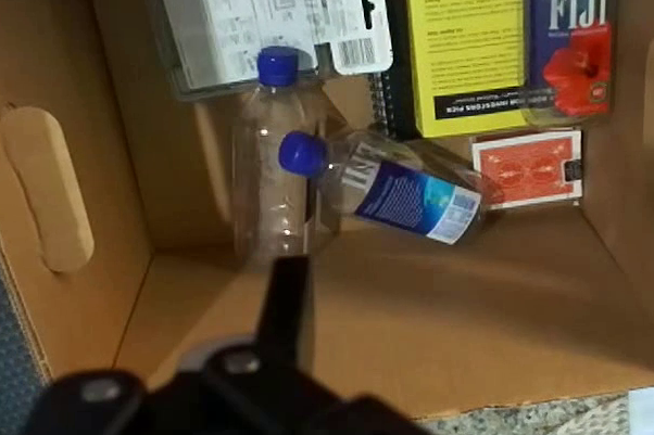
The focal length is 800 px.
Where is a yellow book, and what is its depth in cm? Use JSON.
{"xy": [464, 40], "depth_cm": 60.1}
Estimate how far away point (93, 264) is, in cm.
54.7
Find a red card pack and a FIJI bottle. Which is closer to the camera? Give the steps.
Red card pack: at (529, 169), depth ~ 67.8 cm
FIJI bottle: at (569, 28), depth ~ 53.5 cm
Depths: 53.5 < 67.8
Answer: FIJI bottle
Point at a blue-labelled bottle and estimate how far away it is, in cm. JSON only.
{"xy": [402, 195], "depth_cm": 63.0}
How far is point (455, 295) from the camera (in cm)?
60.2
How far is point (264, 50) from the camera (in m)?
0.61
